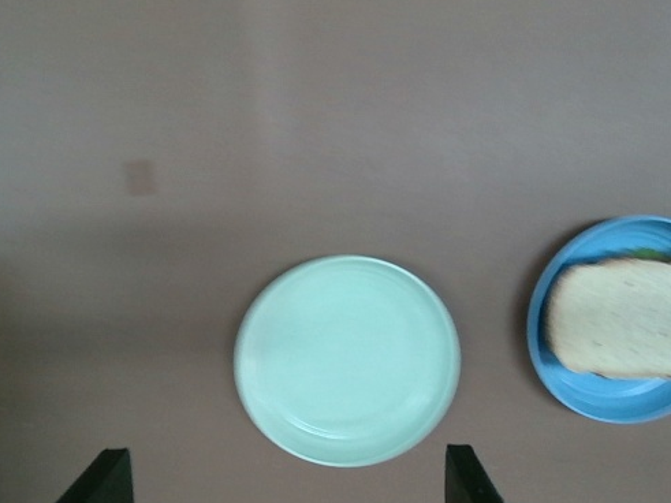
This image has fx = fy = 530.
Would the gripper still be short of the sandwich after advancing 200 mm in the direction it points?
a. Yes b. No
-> a
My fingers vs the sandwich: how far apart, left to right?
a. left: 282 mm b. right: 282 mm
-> b
